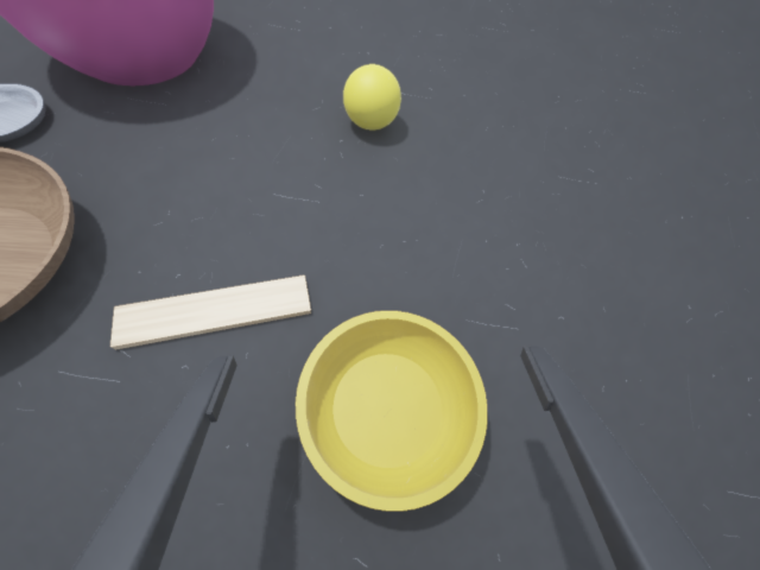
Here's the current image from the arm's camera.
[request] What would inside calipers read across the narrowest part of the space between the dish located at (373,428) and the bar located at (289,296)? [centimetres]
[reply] 2.7
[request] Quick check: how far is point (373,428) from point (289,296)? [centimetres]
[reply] 8.4
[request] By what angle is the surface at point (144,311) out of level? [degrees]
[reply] 0
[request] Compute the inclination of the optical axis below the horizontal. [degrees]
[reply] 61
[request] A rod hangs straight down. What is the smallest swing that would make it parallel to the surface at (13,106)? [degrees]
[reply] 89
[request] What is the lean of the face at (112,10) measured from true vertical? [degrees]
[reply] 4
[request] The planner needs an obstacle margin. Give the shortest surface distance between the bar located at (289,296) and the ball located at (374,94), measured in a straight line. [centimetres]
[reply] 12.9
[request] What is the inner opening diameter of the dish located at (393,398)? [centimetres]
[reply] 7.8
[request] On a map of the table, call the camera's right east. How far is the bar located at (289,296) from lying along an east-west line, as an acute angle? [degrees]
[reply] 14
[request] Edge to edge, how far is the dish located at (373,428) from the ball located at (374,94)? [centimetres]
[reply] 15.3
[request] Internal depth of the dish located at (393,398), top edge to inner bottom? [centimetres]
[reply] 2.2
